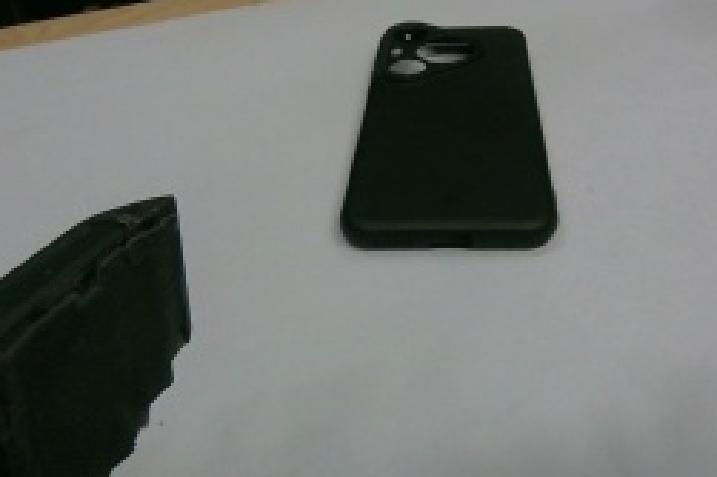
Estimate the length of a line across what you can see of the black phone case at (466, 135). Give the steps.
Physical size ≈ 7.6 cm
Edges: (358, 135), (541, 135)
Size in pixels = 541 − 358 = 183 px
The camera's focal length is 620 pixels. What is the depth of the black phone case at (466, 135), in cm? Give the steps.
Depth = focal length × physical size ÷ size in pixels = 620 × 7.6 ÷ 183 = 25.7 cm
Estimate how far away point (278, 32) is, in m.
0.36
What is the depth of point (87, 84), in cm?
32.7
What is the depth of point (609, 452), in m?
0.16
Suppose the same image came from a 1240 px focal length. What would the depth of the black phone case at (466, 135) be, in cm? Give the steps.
Depth = focal length × physical size ÷ size in pixels = 1240 × 7.6 ÷ 183 = 51.5 cm
